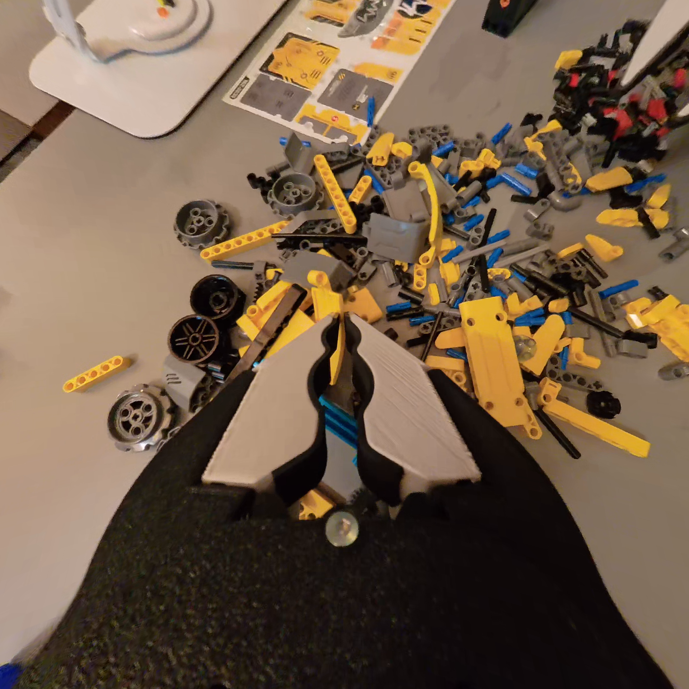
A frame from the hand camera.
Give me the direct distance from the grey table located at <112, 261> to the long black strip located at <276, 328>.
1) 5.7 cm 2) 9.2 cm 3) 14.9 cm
3
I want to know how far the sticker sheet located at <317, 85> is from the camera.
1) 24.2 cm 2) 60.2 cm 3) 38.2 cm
1
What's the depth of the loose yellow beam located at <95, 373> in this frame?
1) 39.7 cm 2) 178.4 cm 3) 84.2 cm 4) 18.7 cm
4
